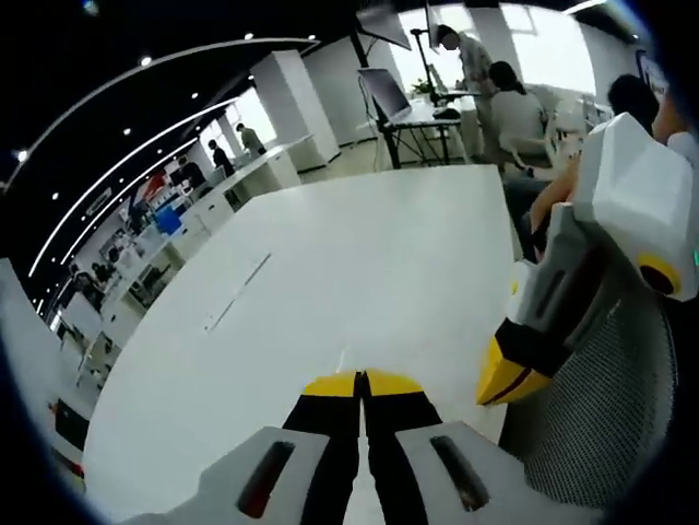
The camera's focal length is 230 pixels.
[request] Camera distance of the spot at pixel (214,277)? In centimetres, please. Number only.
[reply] 65.2
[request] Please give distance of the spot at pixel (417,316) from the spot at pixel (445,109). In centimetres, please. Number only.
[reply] 71.8
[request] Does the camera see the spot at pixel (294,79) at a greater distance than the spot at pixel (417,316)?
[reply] yes
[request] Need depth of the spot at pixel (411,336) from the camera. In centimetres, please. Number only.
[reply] 30.2
